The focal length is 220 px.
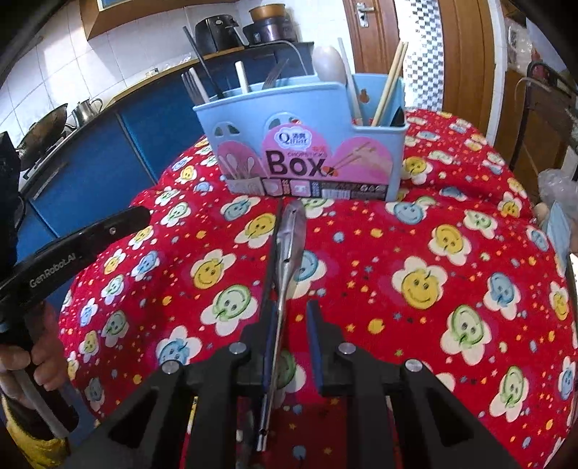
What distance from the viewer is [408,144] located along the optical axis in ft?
0.769

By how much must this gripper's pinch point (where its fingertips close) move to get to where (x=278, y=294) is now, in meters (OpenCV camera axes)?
(-0.008, -0.008, 0.012)

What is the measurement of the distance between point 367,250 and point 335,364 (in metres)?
0.099

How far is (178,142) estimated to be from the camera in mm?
653

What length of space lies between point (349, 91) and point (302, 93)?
0.215ft

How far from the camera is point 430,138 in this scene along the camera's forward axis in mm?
246

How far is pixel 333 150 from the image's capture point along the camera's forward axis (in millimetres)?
163

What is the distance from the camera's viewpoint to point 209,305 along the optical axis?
0.503ft

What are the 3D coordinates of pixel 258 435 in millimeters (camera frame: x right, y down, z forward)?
(-17, 99, 87)

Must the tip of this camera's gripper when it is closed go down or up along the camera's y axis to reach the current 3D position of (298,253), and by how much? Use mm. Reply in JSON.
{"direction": "up", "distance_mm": 35}

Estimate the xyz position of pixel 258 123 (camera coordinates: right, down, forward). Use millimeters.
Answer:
(-26, -105, 160)

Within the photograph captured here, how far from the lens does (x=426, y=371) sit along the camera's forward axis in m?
0.060

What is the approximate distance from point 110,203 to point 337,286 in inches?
28.69

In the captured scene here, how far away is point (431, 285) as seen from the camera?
0.406 ft

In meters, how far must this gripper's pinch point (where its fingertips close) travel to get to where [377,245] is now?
0.079

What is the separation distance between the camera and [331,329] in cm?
9.2

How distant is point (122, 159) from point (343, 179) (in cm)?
69.0

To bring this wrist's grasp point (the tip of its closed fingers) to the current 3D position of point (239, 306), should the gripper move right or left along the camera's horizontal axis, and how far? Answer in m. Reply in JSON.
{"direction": "left", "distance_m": 0.036}

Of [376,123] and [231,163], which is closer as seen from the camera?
[376,123]

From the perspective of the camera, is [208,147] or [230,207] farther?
[208,147]

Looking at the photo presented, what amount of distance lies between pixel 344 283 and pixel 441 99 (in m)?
1.411

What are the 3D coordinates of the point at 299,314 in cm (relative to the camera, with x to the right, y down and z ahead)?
(0.6, 4.0, 13.6)

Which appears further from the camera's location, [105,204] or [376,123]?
[105,204]

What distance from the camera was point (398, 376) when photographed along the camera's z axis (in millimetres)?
64

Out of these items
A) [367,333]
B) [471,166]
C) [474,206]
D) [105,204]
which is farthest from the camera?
[105,204]

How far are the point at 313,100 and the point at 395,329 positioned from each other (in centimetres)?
16.2

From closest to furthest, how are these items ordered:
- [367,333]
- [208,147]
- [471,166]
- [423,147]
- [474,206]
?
[367,333], [474,206], [471,166], [423,147], [208,147]
